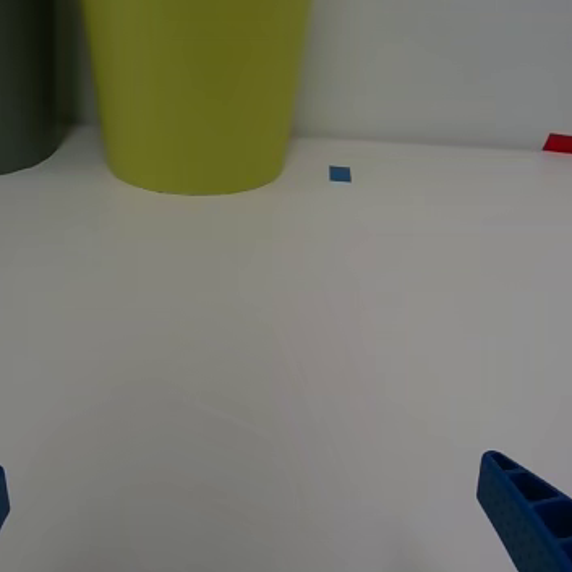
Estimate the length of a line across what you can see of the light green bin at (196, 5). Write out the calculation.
Actual size ~ 16.9 cm
Edges: (84, 20), (307, 24)
Size in the image = sqrt((307 - 84)**2 + (24 - 20)**2) = 223 px
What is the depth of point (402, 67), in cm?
62.0
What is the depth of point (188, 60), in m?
0.449
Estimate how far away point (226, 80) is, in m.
0.462
